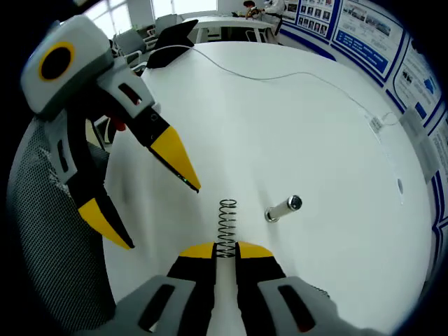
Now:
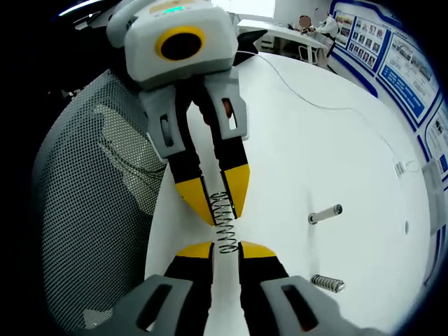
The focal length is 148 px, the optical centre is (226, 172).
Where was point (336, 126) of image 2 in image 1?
[284, 94]
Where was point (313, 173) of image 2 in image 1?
[261, 157]
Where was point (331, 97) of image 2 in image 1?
[275, 67]
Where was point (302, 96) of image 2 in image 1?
[239, 74]
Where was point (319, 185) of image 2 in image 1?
[272, 170]
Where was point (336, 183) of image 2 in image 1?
[296, 160]
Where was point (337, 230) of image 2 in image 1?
[311, 219]
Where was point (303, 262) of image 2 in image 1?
hidden
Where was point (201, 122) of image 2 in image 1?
[128, 137]
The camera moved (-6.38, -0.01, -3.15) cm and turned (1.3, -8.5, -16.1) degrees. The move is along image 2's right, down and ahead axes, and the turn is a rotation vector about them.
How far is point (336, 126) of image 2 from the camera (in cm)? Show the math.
Same point in image 1: (284, 94)
Lens distortion: too large to triangulate
Depth ≈ 25.9 cm
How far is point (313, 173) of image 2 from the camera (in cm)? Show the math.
Same point in image 1: (261, 157)
Lens distortion: too large to triangulate
Depth ≈ 20.5 cm
